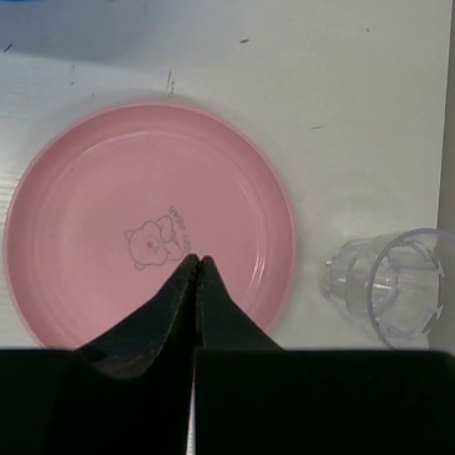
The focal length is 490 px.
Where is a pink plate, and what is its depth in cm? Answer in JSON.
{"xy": [97, 221], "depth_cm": 34.6}
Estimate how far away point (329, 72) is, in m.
0.389
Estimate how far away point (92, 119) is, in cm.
33.5
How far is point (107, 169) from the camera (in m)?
0.348
